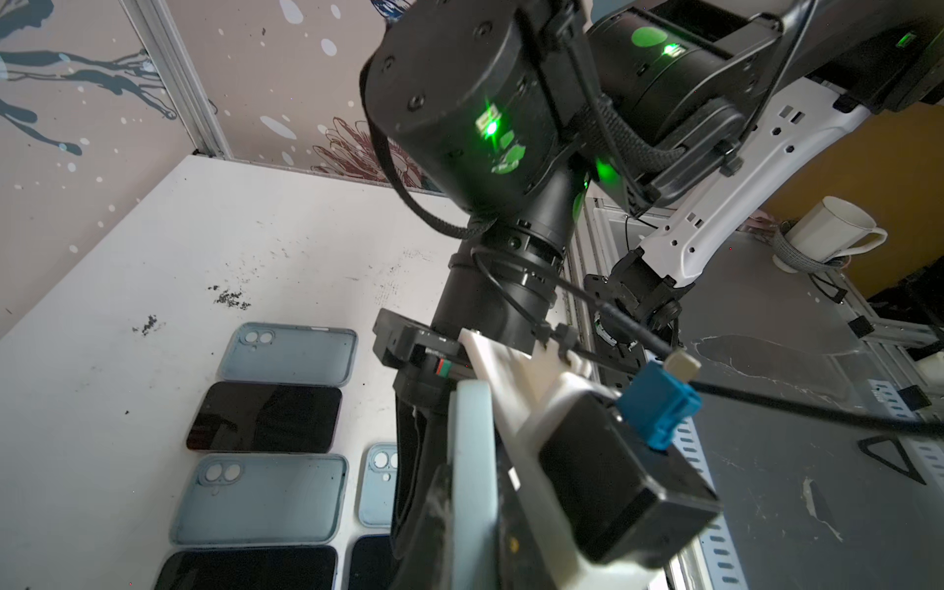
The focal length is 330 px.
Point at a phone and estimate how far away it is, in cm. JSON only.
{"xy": [250, 416], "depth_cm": 37.2}
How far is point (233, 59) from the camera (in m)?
0.557
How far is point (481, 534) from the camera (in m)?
0.067
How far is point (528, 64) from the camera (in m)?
0.113
